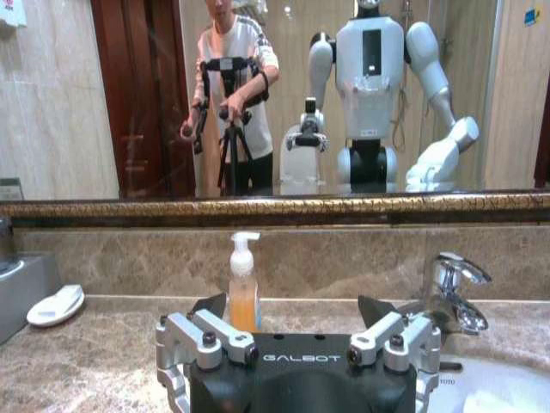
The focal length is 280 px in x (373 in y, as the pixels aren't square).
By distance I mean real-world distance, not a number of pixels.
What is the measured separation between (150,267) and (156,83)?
154.3cm

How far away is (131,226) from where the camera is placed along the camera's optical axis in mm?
601

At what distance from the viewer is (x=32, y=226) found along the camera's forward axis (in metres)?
0.621

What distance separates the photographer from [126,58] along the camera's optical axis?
1.840 metres

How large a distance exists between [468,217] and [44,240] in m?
0.911

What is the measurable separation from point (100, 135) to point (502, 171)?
7.466 feet

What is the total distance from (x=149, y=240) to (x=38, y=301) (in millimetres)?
263

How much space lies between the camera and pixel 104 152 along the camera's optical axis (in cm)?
120.5

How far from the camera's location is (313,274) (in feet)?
1.989

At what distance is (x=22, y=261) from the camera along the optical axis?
594 millimetres

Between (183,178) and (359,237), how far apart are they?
5.609ft

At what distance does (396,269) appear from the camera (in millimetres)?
587

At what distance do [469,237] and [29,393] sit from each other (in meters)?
0.808

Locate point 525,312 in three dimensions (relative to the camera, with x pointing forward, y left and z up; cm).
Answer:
(55.0, -48.9, -15.4)

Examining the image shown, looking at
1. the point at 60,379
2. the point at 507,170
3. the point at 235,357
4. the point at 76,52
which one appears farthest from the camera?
the point at 507,170

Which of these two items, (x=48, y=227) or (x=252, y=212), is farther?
(x=48, y=227)

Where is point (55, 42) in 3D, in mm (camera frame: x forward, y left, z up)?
(1003, 805, 448)

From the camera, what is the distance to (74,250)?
62.9 cm

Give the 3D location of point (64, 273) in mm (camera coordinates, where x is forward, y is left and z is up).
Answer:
(648, 501, -113)

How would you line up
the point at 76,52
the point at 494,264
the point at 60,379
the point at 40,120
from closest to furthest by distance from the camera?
the point at 60,379
the point at 494,264
the point at 40,120
the point at 76,52

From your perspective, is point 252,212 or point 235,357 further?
point 252,212

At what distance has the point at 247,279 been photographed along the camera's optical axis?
50.5 cm

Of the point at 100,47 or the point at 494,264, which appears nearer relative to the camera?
the point at 494,264
